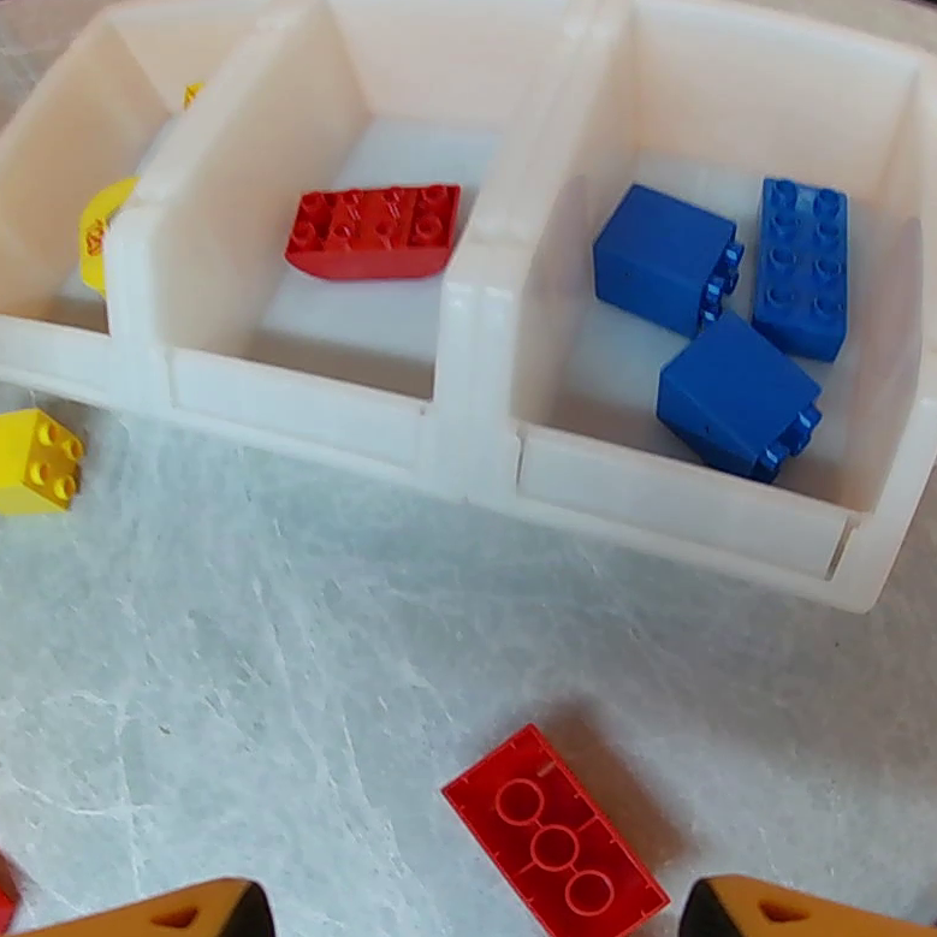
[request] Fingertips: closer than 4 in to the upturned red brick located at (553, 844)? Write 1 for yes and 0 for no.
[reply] 0
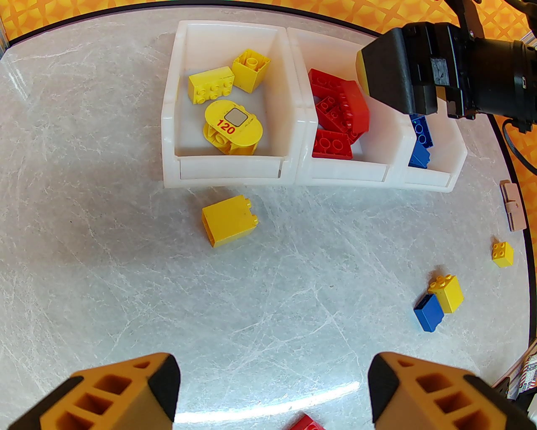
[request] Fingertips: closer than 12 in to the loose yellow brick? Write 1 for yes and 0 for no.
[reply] 1
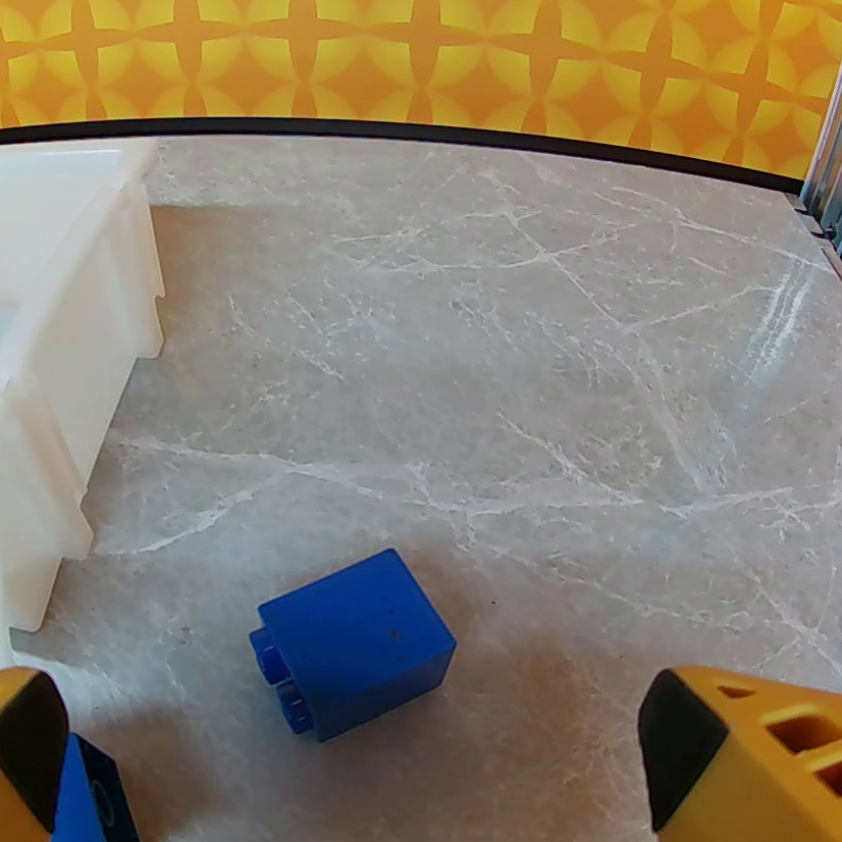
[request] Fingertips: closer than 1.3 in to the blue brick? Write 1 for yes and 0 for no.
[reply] 0
